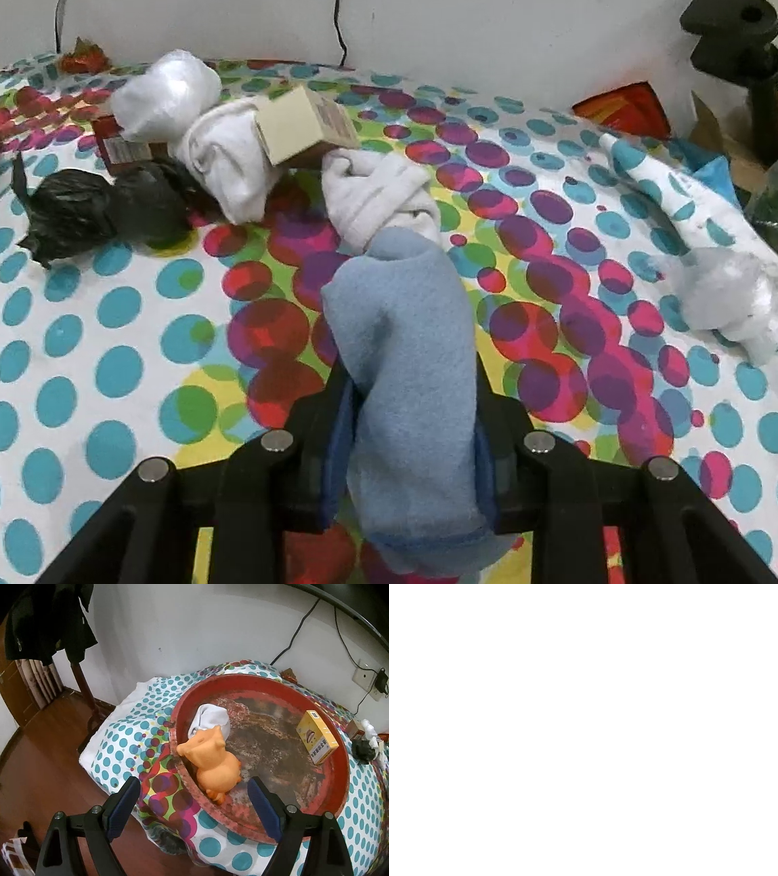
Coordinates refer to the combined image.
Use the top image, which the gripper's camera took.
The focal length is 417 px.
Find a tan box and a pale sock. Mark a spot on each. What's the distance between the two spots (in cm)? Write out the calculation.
Tan box: pixel (306, 124), depth ≈ 17.5 cm
Pale sock: pixel (381, 194), depth ≈ 18.1 cm
Offset across the image ≈ 4.6 cm
Depth offset = 18.1 − 17.5 = 0.6 cm
Distance = √(offset across the image² + depth offset²) = √(4.6² + 0.6²) = 4.6 cm
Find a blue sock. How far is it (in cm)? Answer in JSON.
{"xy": [407, 352], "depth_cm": 9.4}
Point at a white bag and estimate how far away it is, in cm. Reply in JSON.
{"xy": [165, 97], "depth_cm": 17.5}
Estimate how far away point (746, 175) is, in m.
0.26
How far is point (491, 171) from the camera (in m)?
0.25
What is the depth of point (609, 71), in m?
0.30
